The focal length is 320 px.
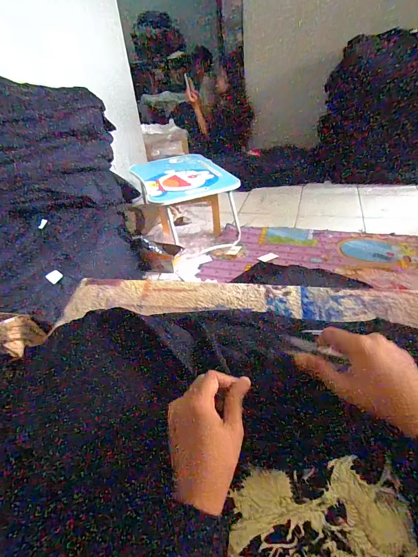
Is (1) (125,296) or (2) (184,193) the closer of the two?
(1) (125,296)

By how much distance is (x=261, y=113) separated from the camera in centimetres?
207.8

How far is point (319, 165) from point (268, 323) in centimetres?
174.8

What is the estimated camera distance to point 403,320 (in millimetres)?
471

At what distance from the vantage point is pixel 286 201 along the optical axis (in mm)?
1717

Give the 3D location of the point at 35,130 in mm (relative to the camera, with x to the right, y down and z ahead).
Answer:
(-466, -399, 860)

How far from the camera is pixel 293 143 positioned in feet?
6.68

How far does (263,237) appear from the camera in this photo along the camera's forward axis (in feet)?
4.59

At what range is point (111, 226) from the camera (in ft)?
3.57

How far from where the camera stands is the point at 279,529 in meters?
0.31

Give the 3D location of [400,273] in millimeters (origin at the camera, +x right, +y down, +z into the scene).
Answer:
(674, -17, 1129)

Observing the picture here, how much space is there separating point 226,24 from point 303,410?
7.545 feet

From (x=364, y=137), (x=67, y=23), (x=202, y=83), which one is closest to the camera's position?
(x=67, y=23)

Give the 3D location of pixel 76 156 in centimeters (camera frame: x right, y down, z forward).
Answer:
(-40.1, -36.8, 96.5)

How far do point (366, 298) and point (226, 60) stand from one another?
212.6 cm

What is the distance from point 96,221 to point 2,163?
303mm

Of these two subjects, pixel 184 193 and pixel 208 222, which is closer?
pixel 184 193

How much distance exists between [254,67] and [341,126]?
637 millimetres

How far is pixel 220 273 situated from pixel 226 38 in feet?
5.42

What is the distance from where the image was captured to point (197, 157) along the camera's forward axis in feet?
5.22

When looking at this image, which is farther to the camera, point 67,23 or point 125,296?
point 67,23

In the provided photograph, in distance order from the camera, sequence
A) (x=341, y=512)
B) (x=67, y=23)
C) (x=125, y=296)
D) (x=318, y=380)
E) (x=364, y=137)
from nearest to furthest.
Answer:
(x=341, y=512) → (x=318, y=380) → (x=125, y=296) → (x=67, y=23) → (x=364, y=137)

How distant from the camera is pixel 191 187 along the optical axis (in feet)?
4.11
